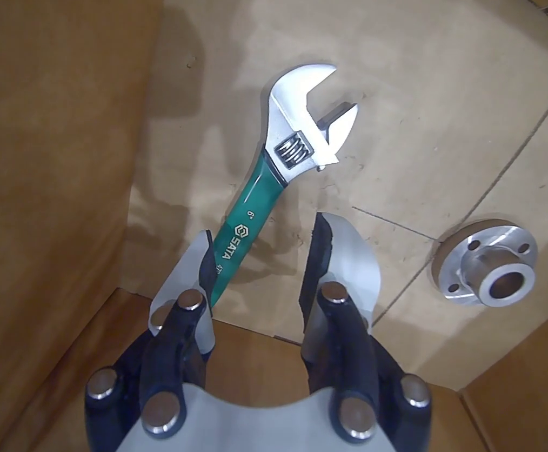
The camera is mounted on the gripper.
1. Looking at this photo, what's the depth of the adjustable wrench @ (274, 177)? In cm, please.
12.4 centimetres
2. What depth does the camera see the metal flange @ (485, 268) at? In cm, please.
12.9 centimetres
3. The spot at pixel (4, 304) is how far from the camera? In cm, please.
6.8 centimetres
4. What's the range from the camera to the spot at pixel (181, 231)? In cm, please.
14.3 centimetres
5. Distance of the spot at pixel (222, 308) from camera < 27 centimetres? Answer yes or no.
Yes
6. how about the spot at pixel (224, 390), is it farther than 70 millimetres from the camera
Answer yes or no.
Yes
